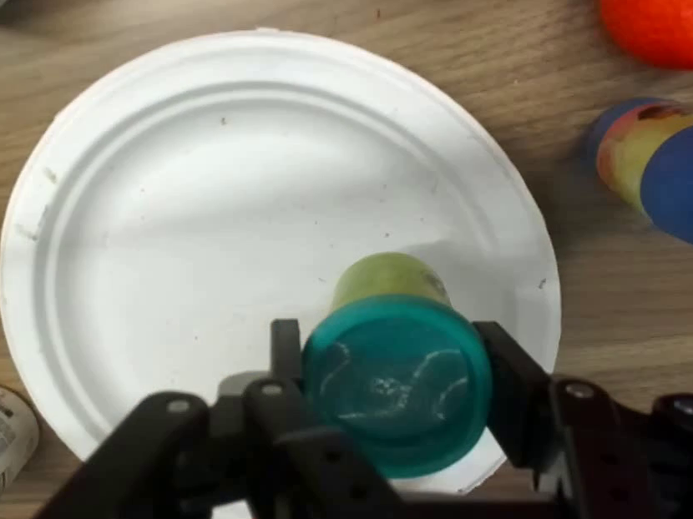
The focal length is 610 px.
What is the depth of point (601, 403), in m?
0.120
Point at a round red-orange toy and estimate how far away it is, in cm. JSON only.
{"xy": [686, 17], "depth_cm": 15.9}
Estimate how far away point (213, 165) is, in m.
0.234
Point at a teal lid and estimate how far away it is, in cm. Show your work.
Pixel: (397, 372)
Edges: (333, 312), (475, 443)
Apparent size = √((475 − 333)² + (443 − 312)²) = 193 px
True size ≈ 4.9 cm
Depth = focal length × true size / apparent size = 610 × 4.9 / 193 = 15.5 cm
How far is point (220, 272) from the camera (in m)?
0.252
